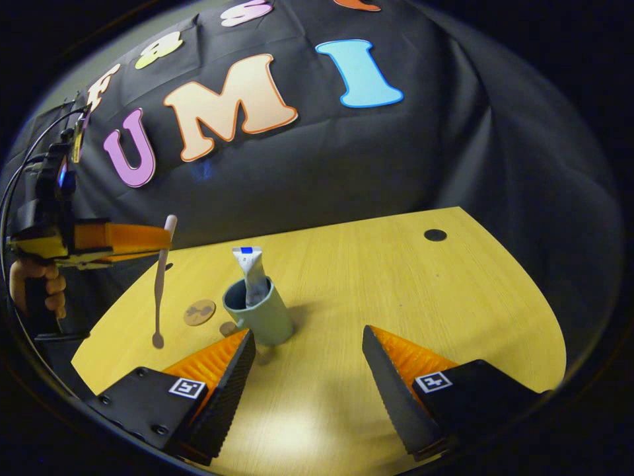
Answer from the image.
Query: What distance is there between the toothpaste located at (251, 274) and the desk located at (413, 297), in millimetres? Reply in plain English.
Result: The desk located at (413, 297) lies at a distance from the toothpaste located at (251, 274) of about 245 millimetres.
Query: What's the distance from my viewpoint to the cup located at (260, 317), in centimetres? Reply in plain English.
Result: The distance between the lens and the cup located at (260, 317) is 23.8 centimetres.
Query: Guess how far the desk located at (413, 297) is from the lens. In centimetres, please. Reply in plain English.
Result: In this image, the depth of the desk located at (413, 297) is roughly 29.9 centimetres.
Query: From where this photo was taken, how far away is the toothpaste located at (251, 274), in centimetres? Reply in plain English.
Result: The range from the camera to the toothpaste located at (251, 274) is 25.4 centimetres.
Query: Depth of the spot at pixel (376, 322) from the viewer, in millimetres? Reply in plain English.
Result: The distance from the camera to the spot at pixel (376, 322) is 277 millimetres.
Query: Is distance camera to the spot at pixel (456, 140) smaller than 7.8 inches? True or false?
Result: false
